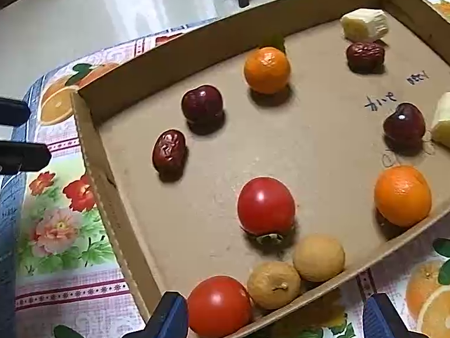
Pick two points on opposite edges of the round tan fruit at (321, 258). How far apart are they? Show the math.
Real size ≈ 2.8 cm
Edges: (293, 258), (345, 258)
Size in the image = 345 − 293 = 52 px
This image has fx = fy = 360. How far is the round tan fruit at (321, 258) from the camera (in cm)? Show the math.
Distance = focal length × real size / size in the image = 360 × 2.8 / 52 = 19.4 cm
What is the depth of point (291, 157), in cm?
23.6
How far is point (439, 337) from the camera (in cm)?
18.5
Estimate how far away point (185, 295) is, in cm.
19.9
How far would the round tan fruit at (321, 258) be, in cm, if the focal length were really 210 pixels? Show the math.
Distance = focal length × real size / size in the image = 210 × 2.8 / 52 = 11.3 cm
